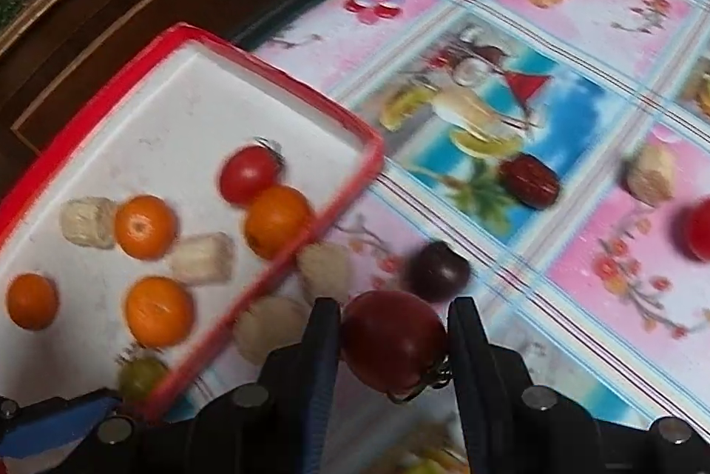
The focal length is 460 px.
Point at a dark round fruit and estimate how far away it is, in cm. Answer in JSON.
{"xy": [393, 336], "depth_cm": 10.9}
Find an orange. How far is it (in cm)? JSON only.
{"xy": [159, 309], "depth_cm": 18.2}
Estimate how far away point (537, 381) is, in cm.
17.3
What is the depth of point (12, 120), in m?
0.654
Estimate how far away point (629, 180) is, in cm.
20.2
